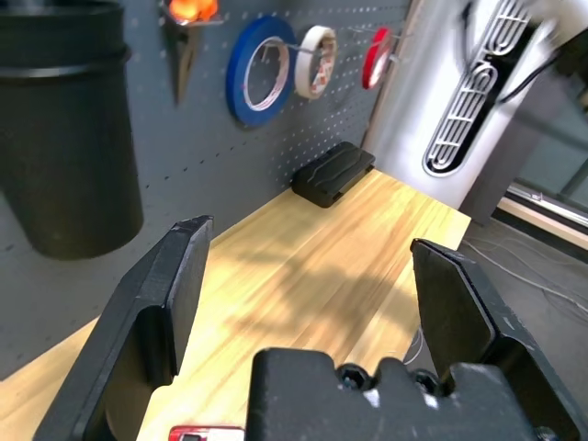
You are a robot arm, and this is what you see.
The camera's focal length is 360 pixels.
- Is the surface at [84, 183] nearer the camera than the surface at [356, 67], or is it the reverse?
A) the surface at [356, 67]
B) the surface at [84, 183]
- B
- Estimate depth: the surface at [106, 141].
A) 89 millimeters
B) 324 millimeters
C) 47 millimeters
D) 170 millimeters
- D
- Which is farther from the spot the photo was taken from, the surface at [96, 115] or the surface at [354, 403]?
A) the surface at [96, 115]
B) the surface at [354, 403]
- A
- Can you tell how far the surface at [441, 358] is from the camera?
A) 96 millimeters
B) 174 millimeters
- A
- Estimate depth: the surface at [390, 206].
A) 207 millimeters
B) 631 millimeters
C) 361 millimeters
- B
- What's the 3D distance the surface at [354, 403] to the surface at [390, 206]?
A) 1511 millimeters
B) 2394 millimeters
C) 602 millimeters
D) 954 millimeters
- C
